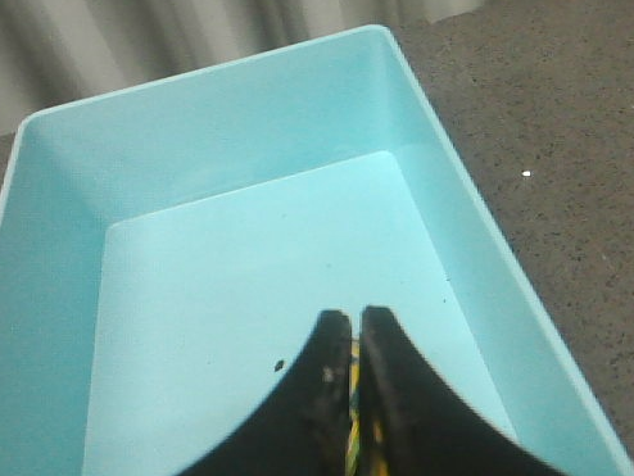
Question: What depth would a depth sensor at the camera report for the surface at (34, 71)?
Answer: Estimated at 543 mm.

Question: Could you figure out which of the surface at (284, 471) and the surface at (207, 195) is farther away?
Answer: The surface at (207, 195) sits farther back.

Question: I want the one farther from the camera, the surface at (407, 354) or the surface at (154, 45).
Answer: The surface at (154, 45) is further away.

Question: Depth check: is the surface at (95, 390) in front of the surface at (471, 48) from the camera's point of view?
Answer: yes

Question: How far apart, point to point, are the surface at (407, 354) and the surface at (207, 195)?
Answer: The distance is about 375 mm.

